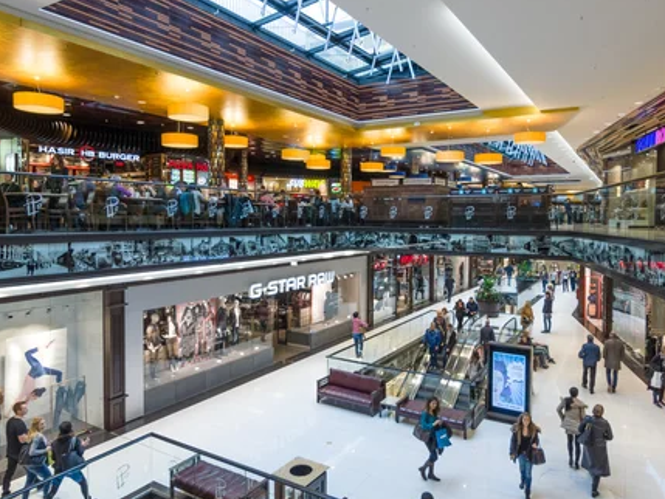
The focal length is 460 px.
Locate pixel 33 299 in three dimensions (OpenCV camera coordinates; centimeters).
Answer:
(-546, 91, 886)

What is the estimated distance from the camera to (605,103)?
11.0 meters

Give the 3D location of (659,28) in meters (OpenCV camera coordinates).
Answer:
(5.00, -3.38, 6.48)

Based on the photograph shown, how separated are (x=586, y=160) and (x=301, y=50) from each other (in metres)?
16.8

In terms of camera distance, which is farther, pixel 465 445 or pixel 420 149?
pixel 420 149

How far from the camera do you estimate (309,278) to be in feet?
52.3

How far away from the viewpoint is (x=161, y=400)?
1103 centimetres

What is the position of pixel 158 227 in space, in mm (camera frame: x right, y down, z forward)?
(-3635, -492, 9922)

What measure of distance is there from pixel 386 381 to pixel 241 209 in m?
5.62

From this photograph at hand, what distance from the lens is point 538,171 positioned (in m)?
30.9

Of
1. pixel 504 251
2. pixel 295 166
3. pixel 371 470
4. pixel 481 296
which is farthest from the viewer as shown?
pixel 295 166

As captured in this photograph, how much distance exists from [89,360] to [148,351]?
51.0 inches

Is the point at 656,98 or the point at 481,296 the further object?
the point at 481,296

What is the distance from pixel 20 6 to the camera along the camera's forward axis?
702 centimetres

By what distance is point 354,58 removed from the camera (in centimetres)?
1460

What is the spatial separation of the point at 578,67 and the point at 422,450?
7.95 meters

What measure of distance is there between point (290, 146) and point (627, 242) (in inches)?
531

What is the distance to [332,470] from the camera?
26.2 feet

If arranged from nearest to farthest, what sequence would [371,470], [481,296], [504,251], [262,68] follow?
[371,470] → [262,68] → [504,251] → [481,296]

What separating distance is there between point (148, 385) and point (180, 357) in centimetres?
132

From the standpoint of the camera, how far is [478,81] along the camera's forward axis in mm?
10529

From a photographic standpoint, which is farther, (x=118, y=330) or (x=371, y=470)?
(x=118, y=330)

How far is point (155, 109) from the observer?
12.8 metres
